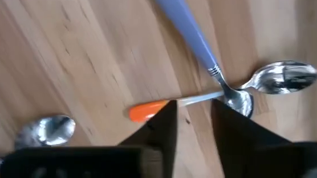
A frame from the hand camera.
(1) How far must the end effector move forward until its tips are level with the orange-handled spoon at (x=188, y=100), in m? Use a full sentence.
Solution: The forward offset of the orange-handled spoon at (x=188, y=100) from the gripper's fingertips along the gripper's pointing direction is 0.072m.
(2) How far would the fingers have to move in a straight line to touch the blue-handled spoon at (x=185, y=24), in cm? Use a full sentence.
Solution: The separation between the fingertips and the blue-handled spoon at (x=185, y=24) measures 7.8cm.
